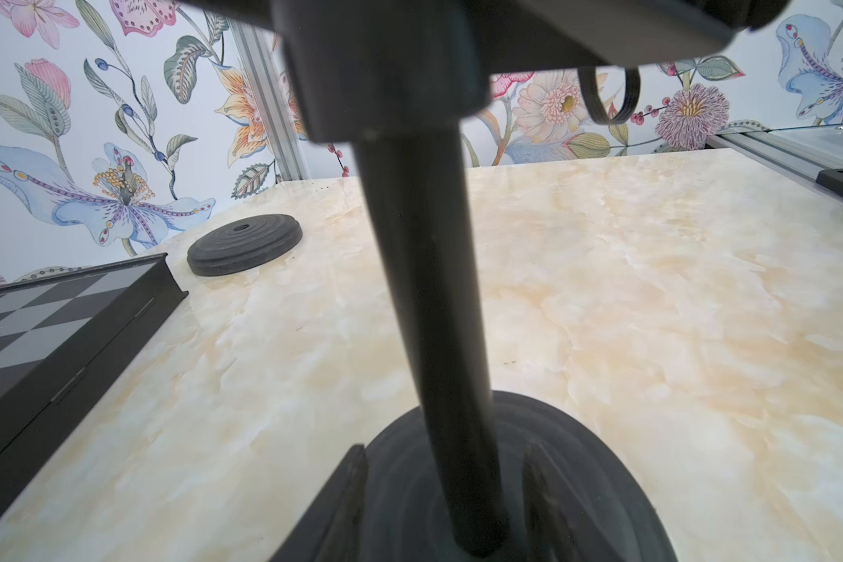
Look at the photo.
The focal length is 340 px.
(1) how far is the black chessboard near (59,331) in front of gripper along the direction its pointing
Use centimeters. Write numbers in words.
Solution: ten centimetres
(2) If you want to line up with the black chessboard near (59,331), is it a left or a right move?
Solution: left
